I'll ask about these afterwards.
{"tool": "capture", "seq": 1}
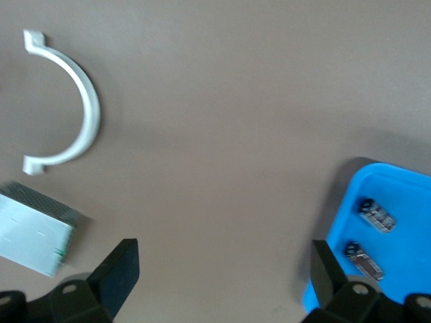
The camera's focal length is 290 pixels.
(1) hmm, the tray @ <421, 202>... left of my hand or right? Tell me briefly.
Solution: Right.
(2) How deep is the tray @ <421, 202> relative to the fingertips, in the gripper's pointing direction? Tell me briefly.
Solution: The tray @ <421, 202>: 263 mm.
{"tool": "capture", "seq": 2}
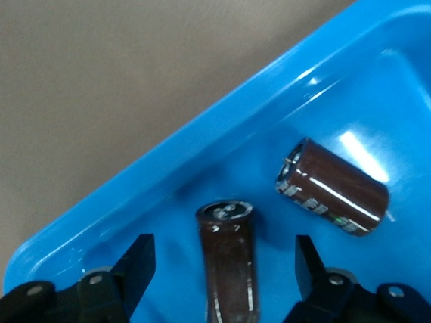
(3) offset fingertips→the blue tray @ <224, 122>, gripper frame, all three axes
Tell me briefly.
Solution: 3 mm right, 75 mm up and 35 mm back from the fingertips.
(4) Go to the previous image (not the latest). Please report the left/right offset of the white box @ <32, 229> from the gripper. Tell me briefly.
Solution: About 296 mm left.
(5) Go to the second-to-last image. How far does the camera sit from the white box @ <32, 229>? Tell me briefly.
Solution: About 423 mm from the camera.
